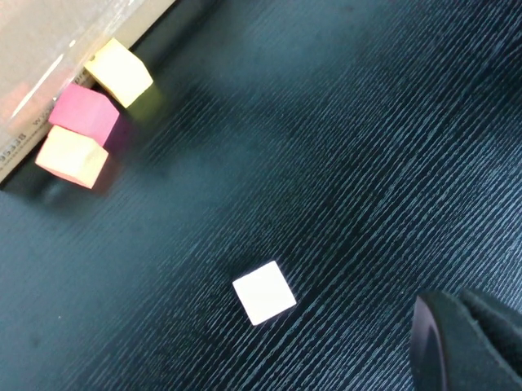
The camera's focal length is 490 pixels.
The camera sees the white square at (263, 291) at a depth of 38.2 centimetres.
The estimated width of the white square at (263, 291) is 3.7 centimetres.
